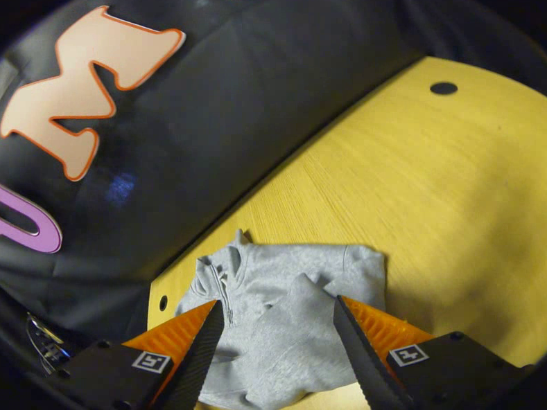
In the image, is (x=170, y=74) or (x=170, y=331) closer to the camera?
(x=170, y=331)

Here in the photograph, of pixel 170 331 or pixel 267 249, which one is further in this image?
pixel 267 249

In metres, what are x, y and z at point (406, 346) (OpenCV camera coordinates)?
(0.059, 0.071, 0.066)

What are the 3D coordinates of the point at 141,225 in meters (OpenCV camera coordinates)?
(-0.292, 0.049, 0.429)

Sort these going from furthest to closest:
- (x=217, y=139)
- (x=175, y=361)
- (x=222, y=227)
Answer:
(x=222, y=227) → (x=217, y=139) → (x=175, y=361)

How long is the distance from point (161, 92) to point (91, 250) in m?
0.444

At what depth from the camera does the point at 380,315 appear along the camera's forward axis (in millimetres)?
102

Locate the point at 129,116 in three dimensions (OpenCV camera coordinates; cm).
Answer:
(-24.2, -17.1, 29.0)

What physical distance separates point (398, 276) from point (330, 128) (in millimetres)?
382

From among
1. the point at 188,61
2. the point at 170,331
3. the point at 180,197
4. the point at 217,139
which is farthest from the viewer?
the point at 180,197

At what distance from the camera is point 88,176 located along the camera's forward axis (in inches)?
12.56

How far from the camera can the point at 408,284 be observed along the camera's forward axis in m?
0.194

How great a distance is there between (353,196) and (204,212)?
0.990ft

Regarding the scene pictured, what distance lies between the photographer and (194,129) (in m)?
0.338

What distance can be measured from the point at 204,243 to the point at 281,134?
13.79 inches

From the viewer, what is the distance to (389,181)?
0.287m

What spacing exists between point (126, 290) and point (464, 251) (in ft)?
2.537

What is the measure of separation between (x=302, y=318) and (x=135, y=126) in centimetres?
40.5

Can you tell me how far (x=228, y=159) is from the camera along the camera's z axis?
1.270 feet

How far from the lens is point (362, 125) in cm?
39.6

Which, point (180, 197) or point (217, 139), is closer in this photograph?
point (217, 139)

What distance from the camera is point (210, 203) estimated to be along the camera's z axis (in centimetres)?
44.1

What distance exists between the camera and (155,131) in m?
0.321
